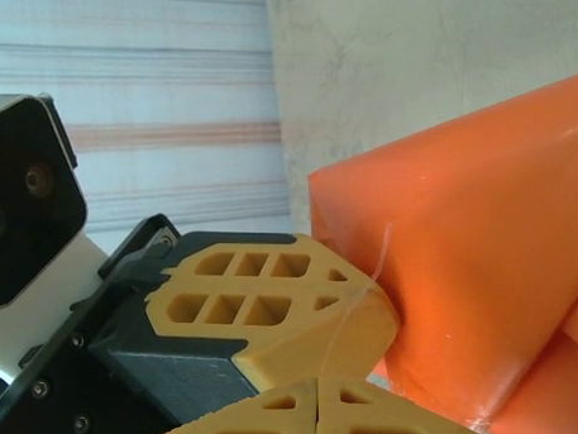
Between the surface at (27, 196) and the surface at (325, 99), which is at greater depth?
Answer:
the surface at (325, 99)
farther from camera: the surface at (254, 15) or the surface at (335, 268)?
Answer:
the surface at (254, 15)
Depth to the surface at (447, 77), please. Round it.
Answer:
0.34 m
What's the camera depth reading for the surface at (283, 300)? Round it.
Answer:
0.13 m
Camera-to-surface at (165, 347) range? Round it.
Answer:
0.12 m
Calculate the distance from the surface at (254, 15) to the surface at (325, 99). Round it.
Answer:
0.27 m
